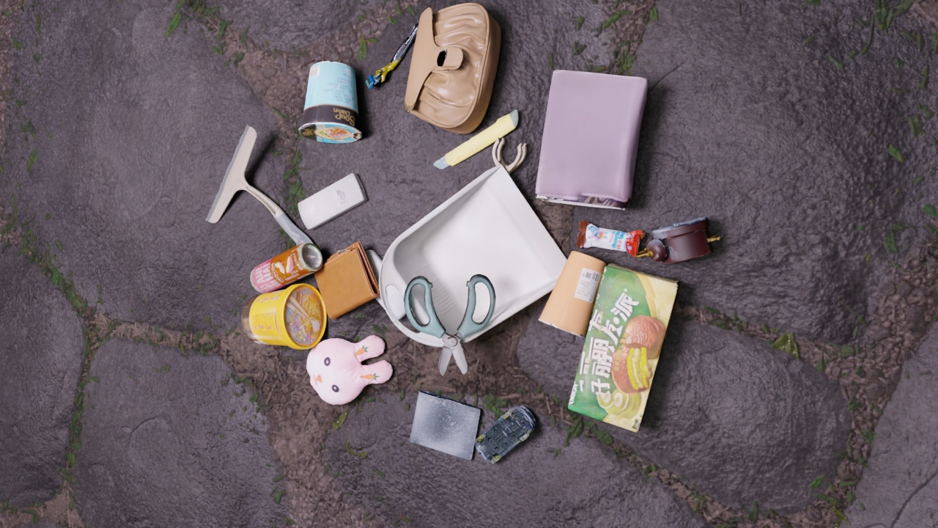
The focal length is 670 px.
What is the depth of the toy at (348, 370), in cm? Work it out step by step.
Edges: (306, 368), (393, 368)
Physical span across the line of sight ≈ 15.8 cm
Apparent span = 393 - 306 = 87 px
Distance = focal length * physical span / apparent span = 670 * 15.8 / 87 = 121.7 cm
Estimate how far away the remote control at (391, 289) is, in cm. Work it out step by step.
Edges: (366, 250), (403, 317)
Physical span across the line of sight ≈ 13.7 cm
Apparent span = sqrt((403 - 366)^2 + (317 - 250)^2) = 77 px
Distance = focal length * physical span / apparent span = 670 * 13.7 / 77 = 119.2 cm
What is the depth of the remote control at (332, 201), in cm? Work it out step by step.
Edges: (300, 217), (362, 185)
Physical span across the line of sight ≈ 12.8 cm
Apparent span = sqrt((362 - 300)^2 + (217 - 185)^2) = 70 px
Distance = focal length * physical span / apparent span = 670 * 12.8 / 70 = 122.5 cm
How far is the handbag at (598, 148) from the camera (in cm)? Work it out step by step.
Edges: (600, 73), (580, 206)
Physical span across the line of sight ≈ 20.5 cm
Apparent span = sqrt((600 - 580)^2 + (206 - 73)^2) = 134 px
Distance = focal length * physical span / apparent span = 670 * 20.5 / 134 = 102.5 cm
